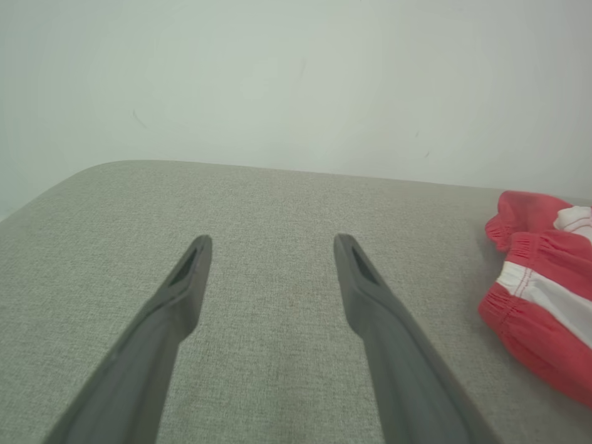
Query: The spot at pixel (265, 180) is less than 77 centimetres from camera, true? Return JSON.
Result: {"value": true}
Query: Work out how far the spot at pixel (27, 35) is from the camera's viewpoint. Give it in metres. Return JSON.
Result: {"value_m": 0.514}
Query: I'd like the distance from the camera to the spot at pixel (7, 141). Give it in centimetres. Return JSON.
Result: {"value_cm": 60.4}
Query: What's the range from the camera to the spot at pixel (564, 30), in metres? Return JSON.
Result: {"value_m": 0.539}
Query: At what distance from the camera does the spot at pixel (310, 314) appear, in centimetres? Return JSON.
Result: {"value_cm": 22.6}
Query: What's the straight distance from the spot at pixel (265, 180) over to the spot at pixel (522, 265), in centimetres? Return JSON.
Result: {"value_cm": 29.3}
